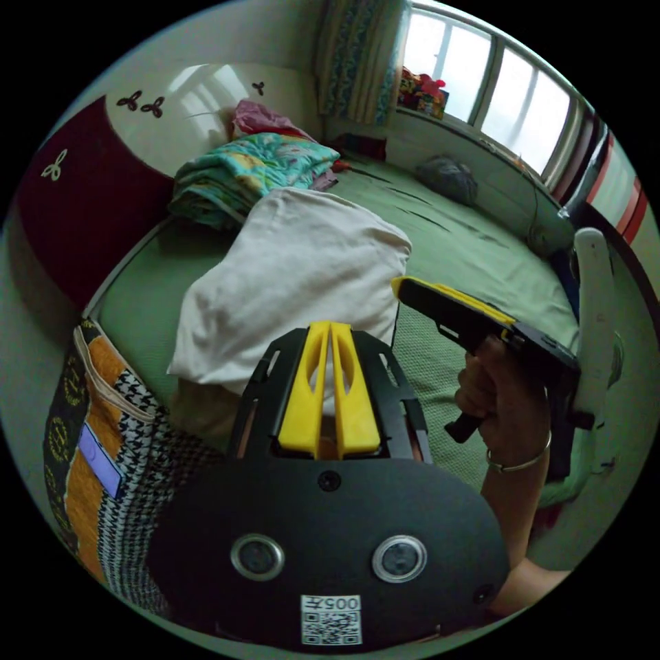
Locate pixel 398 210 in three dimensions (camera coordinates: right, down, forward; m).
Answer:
(0.319, -0.604, 0.795)

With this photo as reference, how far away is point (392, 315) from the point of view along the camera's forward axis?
318 millimetres

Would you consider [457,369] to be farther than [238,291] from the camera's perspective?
Yes

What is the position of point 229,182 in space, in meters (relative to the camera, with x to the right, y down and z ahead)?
(-0.308, -0.455, 0.419)

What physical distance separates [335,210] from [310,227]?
67mm

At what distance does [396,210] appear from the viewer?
0.796 m

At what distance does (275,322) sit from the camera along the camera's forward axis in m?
0.238

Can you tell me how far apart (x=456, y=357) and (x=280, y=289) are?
1.539ft

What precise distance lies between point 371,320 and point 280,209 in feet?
0.811

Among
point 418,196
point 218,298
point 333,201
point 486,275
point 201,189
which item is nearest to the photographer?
point 218,298

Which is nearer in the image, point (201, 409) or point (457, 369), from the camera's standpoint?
point (201, 409)

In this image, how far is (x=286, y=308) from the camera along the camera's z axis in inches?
9.62

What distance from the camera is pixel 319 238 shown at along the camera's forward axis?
0.930 ft

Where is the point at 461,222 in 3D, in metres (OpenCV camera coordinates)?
(0.780, -0.681, 0.896)

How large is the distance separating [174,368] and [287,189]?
1.134 feet

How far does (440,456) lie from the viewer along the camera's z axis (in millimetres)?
351

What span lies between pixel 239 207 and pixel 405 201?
873 mm

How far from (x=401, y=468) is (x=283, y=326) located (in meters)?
0.216

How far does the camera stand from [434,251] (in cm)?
66.3

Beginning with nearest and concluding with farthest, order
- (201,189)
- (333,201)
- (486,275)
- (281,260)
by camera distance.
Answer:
1. (281,260)
2. (333,201)
3. (201,189)
4. (486,275)

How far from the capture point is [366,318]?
11.44 inches

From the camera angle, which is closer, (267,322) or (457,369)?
(267,322)

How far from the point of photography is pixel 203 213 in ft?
1.504
